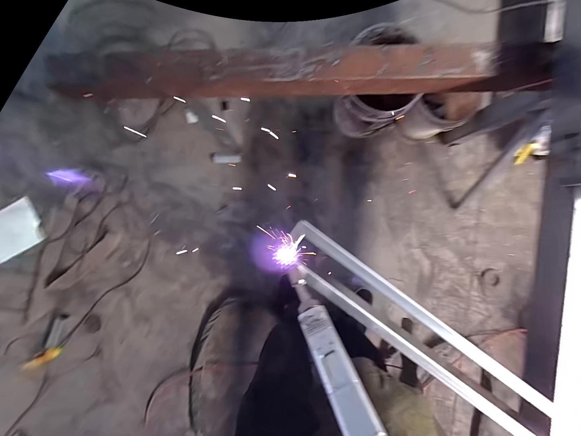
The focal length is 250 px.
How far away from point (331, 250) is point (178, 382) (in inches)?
52.98

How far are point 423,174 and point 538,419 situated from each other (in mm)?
948

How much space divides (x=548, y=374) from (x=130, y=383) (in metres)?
1.570

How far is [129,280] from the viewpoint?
1279 mm

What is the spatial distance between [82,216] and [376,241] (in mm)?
1461

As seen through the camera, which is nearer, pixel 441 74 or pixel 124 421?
pixel 441 74

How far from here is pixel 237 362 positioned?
1.326 metres

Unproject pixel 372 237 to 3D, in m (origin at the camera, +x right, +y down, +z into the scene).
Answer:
(0.402, 0.096, 1.243)

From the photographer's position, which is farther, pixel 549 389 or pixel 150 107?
pixel 150 107

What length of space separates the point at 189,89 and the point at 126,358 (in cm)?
131.2

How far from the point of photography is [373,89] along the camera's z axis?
65.2 centimetres

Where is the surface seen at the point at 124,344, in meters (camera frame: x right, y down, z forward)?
(-0.838, 0.639, 1.278)

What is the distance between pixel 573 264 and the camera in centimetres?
50.2

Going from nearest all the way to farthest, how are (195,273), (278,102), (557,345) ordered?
(557,345) → (278,102) → (195,273)

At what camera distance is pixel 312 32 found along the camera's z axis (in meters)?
1.234

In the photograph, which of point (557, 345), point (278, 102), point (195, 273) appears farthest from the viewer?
point (195, 273)

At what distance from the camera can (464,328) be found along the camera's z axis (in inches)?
47.85

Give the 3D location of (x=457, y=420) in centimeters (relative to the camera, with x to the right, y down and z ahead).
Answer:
(79.3, 96.1, 120.1)

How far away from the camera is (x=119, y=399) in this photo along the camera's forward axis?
1.253 m

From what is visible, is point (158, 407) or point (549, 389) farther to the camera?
point (158, 407)

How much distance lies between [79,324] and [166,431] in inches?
27.52

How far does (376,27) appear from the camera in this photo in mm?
851

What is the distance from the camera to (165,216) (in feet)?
4.105
